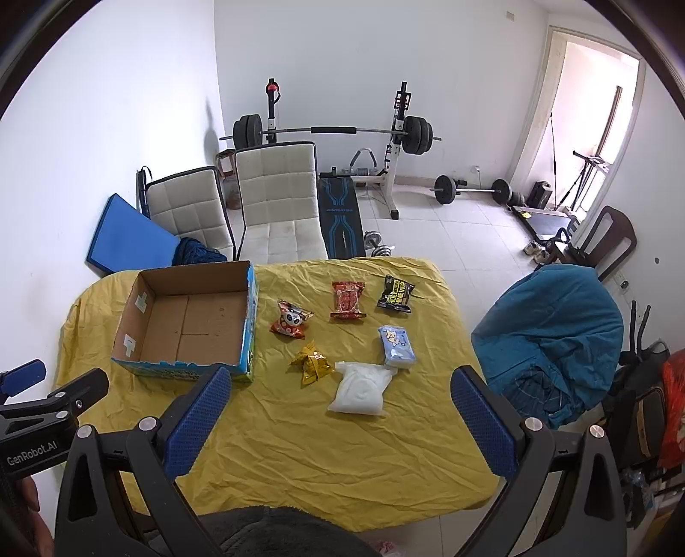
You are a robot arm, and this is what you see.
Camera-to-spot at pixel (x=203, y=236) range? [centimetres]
About 115 cm.
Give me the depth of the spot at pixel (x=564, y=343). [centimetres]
71 cm or so.
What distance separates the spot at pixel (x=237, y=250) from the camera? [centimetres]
The camera is 124 cm from the spot at pixel (x=237, y=250).
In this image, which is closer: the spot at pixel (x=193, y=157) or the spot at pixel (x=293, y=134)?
It looks like the spot at pixel (x=193, y=157) is nearer.
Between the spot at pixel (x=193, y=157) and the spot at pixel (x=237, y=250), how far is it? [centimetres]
My estimate is 87 cm.
